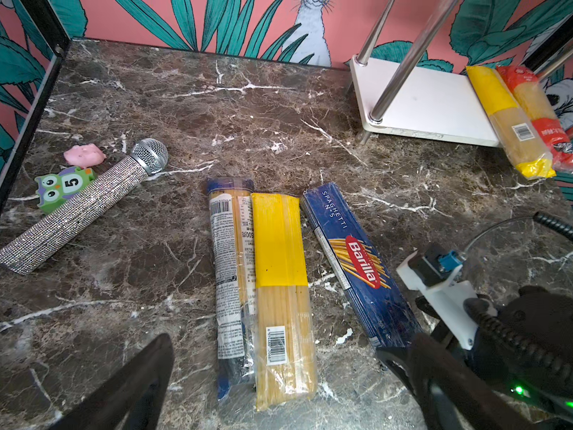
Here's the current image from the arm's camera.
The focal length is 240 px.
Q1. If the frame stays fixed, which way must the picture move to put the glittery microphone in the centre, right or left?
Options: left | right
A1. right

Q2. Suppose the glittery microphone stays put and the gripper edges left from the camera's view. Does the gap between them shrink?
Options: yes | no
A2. yes

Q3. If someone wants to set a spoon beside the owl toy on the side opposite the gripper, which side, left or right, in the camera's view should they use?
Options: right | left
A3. left

